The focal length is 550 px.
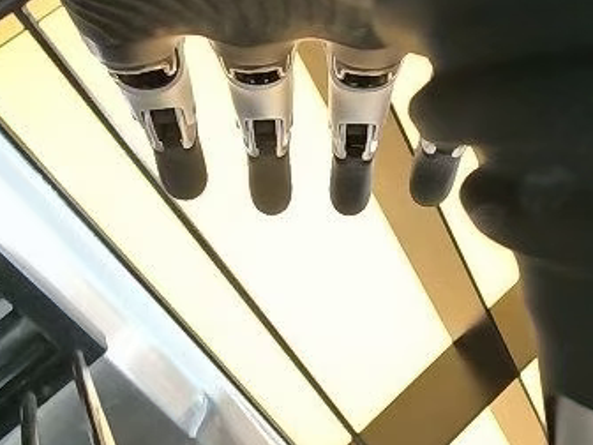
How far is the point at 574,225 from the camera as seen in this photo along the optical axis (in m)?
0.07

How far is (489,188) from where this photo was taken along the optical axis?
0.07 m

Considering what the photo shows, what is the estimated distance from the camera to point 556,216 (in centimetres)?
6.6

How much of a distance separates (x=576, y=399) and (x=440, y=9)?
5.6cm

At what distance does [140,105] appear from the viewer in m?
0.14

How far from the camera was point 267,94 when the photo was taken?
156mm

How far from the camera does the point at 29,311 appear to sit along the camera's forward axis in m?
0.40

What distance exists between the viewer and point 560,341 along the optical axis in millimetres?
75

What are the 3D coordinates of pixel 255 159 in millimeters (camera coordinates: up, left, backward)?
(20, 13, -185)

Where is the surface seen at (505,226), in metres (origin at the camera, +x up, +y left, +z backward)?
(-0.001, -0.027, -0.072)

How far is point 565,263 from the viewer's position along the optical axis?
68 millimetres

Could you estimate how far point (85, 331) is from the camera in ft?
1.35

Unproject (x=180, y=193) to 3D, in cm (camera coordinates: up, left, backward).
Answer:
(0.9, 3.7, -17.9)
